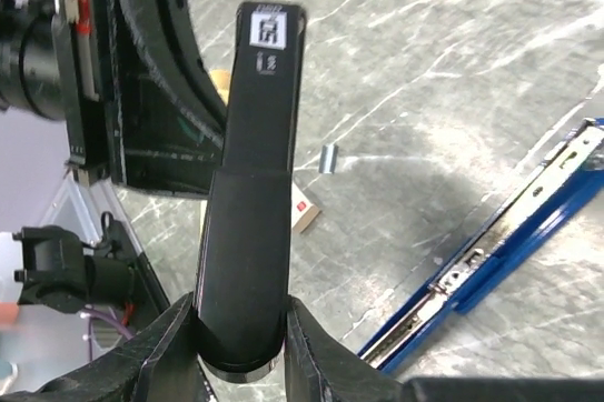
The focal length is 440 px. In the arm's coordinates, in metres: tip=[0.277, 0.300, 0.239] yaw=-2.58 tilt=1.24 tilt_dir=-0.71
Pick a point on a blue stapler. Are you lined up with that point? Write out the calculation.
Blue stapler: at (565, 181)
Where the gripper would land, going straight down: (453, 337)
Error right in the image ≈ 0.084 m
Error up in the image ≈ 0.088 m
Image right, in the arm's axes = (cos(yaw), sin(yaw)) = (cos(-2.58), sin(-2.58)) = (-0.846, -0.533)
Image up, in the arm's axes = (-sin(yaw), cos(yaw)) = (0.533, -0.846)
Move = error right × image right + error up × image up = 0.084 × (-0.846, -0.533) + 0.088 × (0.533, -0.846) = (-0.024, -0.119) m
New position = tip + move = (0.277, 0.300) + (-0.024, -0.119) = (0.253, 0.181) m
Length of the move = √((-0.024)² + (-0.119)²) = 0.121 m
Lined up (within 0.02 m)? 0.121 ≥ 0.02, so no
